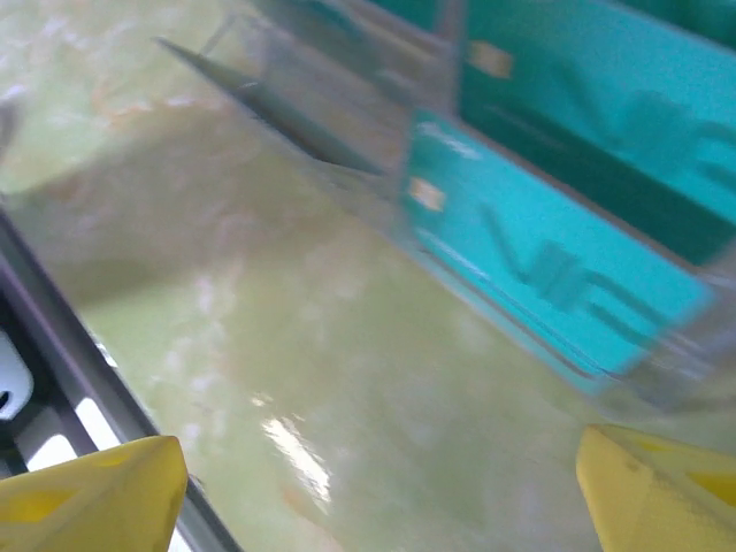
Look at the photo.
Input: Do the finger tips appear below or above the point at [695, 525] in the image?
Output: Above.
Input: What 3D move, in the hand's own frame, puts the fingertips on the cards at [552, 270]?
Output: Right by 4.7cm, then up by 2.3cm, then forward by 4.2cm.
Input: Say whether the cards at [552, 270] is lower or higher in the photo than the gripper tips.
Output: Higher.
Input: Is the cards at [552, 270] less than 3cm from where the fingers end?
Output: No.
